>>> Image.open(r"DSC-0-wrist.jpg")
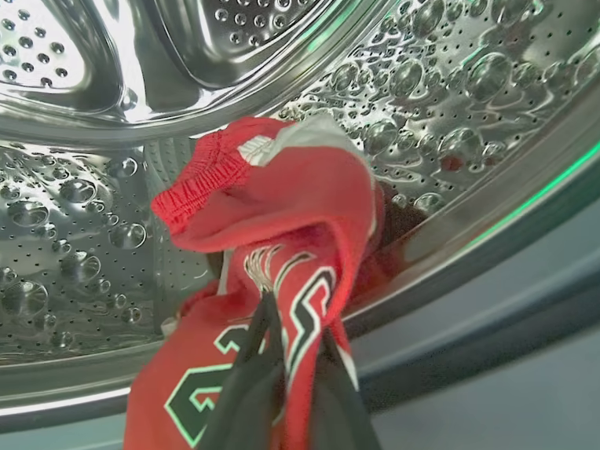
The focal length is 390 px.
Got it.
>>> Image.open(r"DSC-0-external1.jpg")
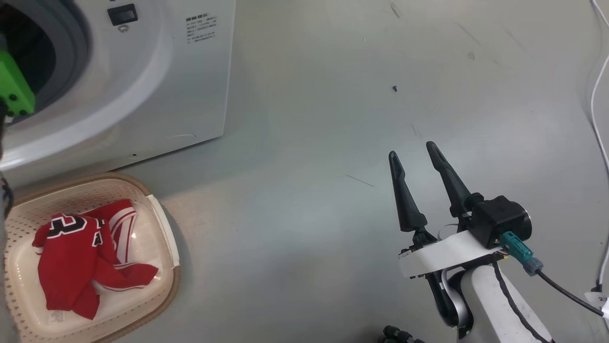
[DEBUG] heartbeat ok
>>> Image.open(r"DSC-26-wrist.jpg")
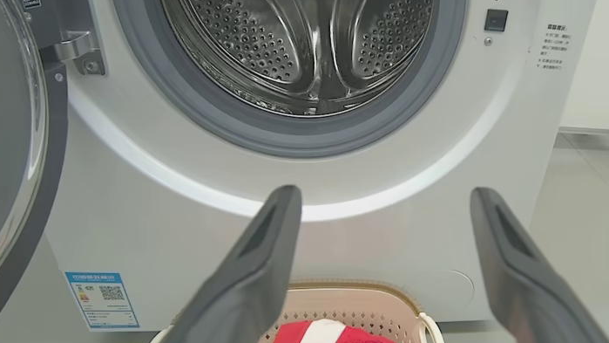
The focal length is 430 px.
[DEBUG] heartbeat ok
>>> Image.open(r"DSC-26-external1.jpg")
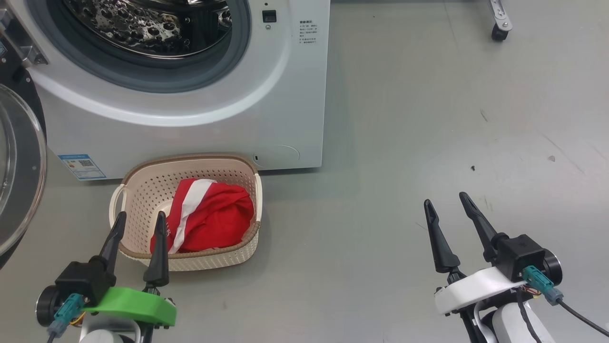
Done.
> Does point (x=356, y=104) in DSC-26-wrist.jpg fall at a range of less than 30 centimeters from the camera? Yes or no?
No
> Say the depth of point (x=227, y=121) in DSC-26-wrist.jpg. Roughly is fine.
49 centimeters
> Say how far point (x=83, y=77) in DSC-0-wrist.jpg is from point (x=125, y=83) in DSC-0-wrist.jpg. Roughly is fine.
3 centimeters
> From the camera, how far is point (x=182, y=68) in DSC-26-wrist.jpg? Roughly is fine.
47 centimeters
